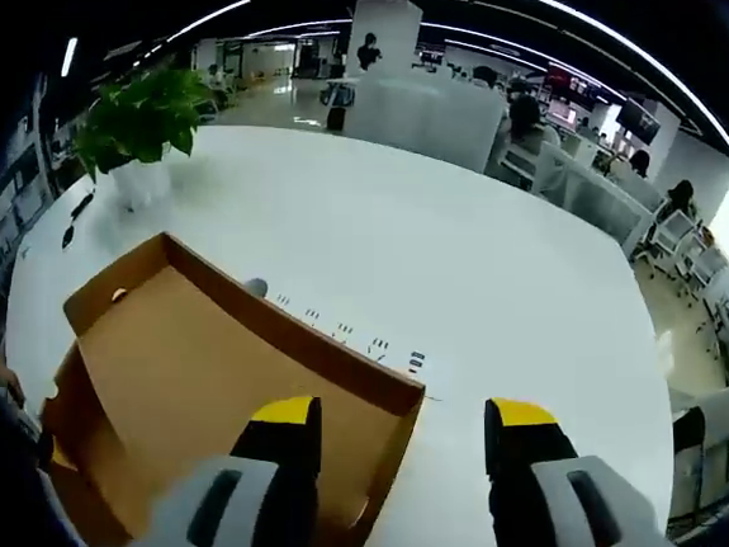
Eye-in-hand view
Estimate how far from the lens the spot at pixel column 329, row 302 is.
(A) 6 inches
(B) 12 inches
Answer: B
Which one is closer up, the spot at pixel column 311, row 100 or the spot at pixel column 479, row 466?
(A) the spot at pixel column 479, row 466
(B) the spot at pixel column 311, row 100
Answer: A
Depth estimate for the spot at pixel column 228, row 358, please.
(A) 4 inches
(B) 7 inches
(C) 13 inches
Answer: B
